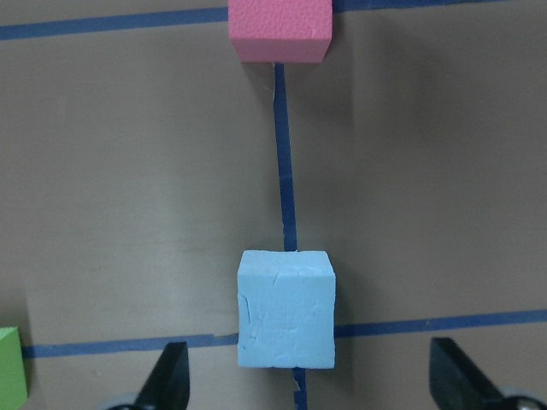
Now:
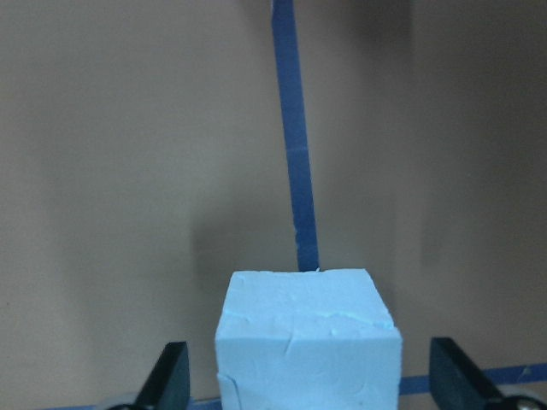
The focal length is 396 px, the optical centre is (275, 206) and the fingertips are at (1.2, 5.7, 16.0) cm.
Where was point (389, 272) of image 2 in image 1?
[341, 256]
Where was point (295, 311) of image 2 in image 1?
[280, 266]
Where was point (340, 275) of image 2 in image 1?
[309, 253]
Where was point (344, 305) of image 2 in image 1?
[308, 264]
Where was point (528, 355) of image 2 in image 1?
[428, 312]
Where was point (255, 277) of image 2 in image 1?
[258, 252]
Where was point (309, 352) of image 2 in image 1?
[286, 283]
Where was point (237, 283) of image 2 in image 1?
[247, 254]
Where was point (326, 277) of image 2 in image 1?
[300, 254]
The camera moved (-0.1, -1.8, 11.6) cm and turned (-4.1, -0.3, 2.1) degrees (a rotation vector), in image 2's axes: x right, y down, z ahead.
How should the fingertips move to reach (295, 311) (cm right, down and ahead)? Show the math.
Match in image 1: (280, 266)
Lens distortion: small
Without the rotation = (280, 266) rotated by (4.1, 0.3, -2.1) degrees = (284, 237)
Disparity in y = 237 − 311 = -74 px
Pixels from centre = 237 − 206 = 31 px
Depth = (focal length × move down − pixels from centre × move ahead) / disparity = (396 × (-1.8) − 31 × 11.6) / (-74) = (-712.8 − 359.6) / (-74) = -1072.4 / (-74) = 14.5 cm
Right of the camera = (x − centre x) × depth / focal length = (295 − 275) × 14.5 / 396 = 0.7 cm
Down from the camera = (y − centre y) × depth / focal length = (311 − 206) × 14.5 / 396 = 3.8 cm
Offset = (right, down, depth) − fingertips = (0.7, 3.8, 14.5) − (1.2, 5.7, 16.0) = (-0.5, -1.9, -1.5) cm
Is that point where the fingertips would close? no
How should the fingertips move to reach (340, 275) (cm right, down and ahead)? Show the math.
Match in image 1: (309, 253)
Lens distortion: small
Without the rotation = (309, 253) rotated by (4.1, 0.3, -2.1) degrees = (312, 223)
Disparity in y = 223 − 275 = -52 px
Pixels from centre = 223 − 206 = 17 px
Depth = (focal length × move down − pixels from centre × move ahead) / disparity = (396 × (-1.8) − 17 × 11.6) / (-52) = (-712.8 − 197.2) / (-52) = -910 / (-52) = 17.5 cm
Right of the camera = (x − centre x) × depth / focal length = (340 − 275) × 17.5 / 396 = 2.9 cm
Down from the camera = (y − centre y) × depth / focal length = (275 − 206) × 17.5 / 396 = 3.0 cm
Offset = (right, down, depth) − fingertips = (2.9, 3.0, 17.5) − (1.2, 5.7, 16.0) = (1.7, -2.7, 1.5) cm
Is that point where the fingertips would close? no
